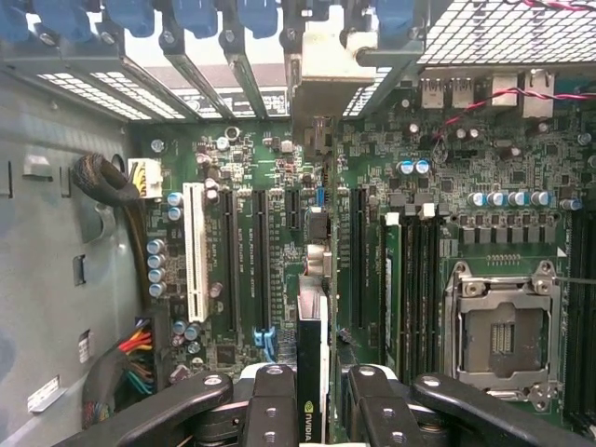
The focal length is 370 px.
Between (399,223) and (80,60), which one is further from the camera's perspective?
(399,223)

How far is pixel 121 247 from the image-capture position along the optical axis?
0.220 meters

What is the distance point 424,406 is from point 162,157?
0.203 metres

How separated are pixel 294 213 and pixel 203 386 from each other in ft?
0.470

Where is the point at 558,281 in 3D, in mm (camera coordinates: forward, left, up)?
(234, -169, -35)

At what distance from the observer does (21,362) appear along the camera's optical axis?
0.140 meters

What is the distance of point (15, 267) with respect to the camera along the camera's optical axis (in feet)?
0.453

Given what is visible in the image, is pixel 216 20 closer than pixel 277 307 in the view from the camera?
Yes

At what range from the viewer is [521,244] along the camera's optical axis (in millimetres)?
235

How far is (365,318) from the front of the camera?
0.772 ft

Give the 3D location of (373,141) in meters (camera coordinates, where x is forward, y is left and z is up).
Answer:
(0.231, -0.048, 0.055)

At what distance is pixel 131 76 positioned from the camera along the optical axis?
0.467ft

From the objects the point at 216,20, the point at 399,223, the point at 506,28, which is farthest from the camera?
the point at 399,223

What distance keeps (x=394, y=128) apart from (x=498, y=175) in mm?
73

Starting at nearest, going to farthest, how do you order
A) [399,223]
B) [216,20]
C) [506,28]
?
[216,20] → [506,28] → [399,223]

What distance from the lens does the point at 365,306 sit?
9.26 inches

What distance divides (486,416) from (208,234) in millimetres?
185

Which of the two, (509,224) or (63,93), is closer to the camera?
(63,93)

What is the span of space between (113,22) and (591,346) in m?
0.319

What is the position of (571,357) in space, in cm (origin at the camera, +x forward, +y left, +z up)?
(24.1, -18.2, -8.6)

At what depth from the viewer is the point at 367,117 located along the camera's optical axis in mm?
230

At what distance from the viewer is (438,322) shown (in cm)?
23.7
